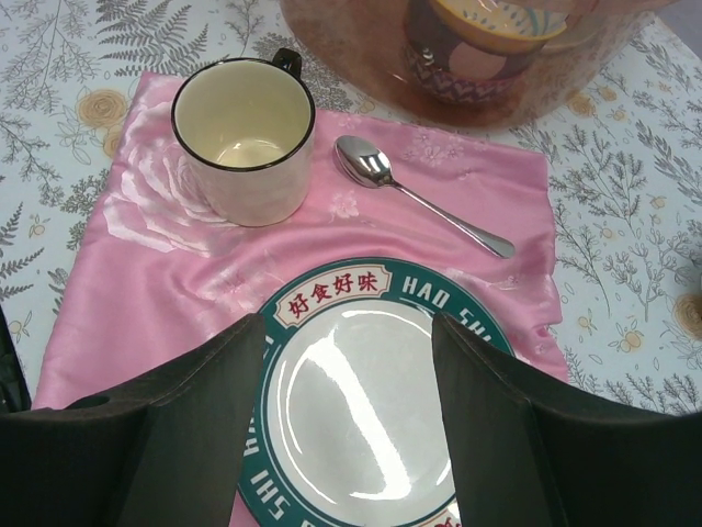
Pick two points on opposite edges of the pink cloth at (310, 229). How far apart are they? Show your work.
True span ≈ 35.5 cm
Edges: (83, 242), (552, 216)
Span in pixels = √((552 - 83)² + (242 - 216)²) = 470 px
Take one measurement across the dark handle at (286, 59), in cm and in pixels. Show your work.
True span ≈ 2.1 cm
Edges: (275, 53), (301, 68)
Span in pixels = √((301 - 275)² + (68 - 53)²) = 30 px
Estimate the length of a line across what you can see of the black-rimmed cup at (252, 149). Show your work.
True span ≈ 11.3 cm
Edges: (228, 60), (273, 223)
Span in pixels = √((273 - 228)² + (223 - 60)²) = 169 px
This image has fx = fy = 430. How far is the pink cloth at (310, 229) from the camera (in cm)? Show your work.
Distance from the camera = focal length × true span / span in pixels = 430 × 35.5 / 470 = 32.5 cm
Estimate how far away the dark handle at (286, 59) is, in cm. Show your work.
Distance from the camera = focal length × true span / span in pixels = 430 × 2.1 / 30 = 30.1 cm
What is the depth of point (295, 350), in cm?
29.6
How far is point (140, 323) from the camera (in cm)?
28.2
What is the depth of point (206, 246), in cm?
31.4
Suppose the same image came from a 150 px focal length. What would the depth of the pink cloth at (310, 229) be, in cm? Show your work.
Distance from the camera = focal length × true span / span in pixels = 150 × 35.5 / 470 = 11.3 cm
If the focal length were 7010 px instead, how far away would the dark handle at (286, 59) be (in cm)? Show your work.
Distance from the camera = focal length × true span / span in pixels = 7010 × 2.1 / 30 = 490.7 cm
